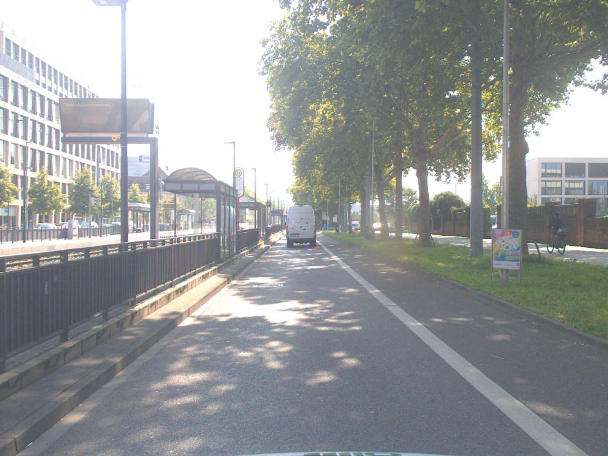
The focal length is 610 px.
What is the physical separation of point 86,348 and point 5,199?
57.6m

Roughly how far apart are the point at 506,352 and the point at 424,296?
5326mm

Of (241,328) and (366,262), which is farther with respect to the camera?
(366,262)

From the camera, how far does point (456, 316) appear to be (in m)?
9.98

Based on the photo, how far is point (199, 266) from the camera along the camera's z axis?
15.9 metres

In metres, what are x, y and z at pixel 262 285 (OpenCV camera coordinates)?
(-1.07, 1.44, 15.98)

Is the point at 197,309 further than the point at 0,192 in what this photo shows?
No

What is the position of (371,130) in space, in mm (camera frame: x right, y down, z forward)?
(4905, -6791, 44438)

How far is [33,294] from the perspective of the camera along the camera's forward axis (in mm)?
5873

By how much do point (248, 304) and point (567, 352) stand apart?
640cm

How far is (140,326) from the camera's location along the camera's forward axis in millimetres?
8824

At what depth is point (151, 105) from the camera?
11686 mm

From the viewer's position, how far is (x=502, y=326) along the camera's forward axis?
903 cm

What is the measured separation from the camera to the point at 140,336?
7.89 metres

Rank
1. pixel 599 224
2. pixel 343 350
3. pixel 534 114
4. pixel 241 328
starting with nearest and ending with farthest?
pixel 343 350 → pixel 241 328 → pixel 599 224 → pixel 534 114

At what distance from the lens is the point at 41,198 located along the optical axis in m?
71.3

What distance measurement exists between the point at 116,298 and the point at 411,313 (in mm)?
4736

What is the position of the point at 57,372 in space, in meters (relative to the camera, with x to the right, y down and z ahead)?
(-2.40, 1.34, 6.04)

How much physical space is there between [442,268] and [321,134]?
33091 mm

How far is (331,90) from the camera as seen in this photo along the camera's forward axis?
100ft

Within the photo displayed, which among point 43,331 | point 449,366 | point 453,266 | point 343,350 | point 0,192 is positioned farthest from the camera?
point 0,192

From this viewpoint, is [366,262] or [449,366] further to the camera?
[366,262]

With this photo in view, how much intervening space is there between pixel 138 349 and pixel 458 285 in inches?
338
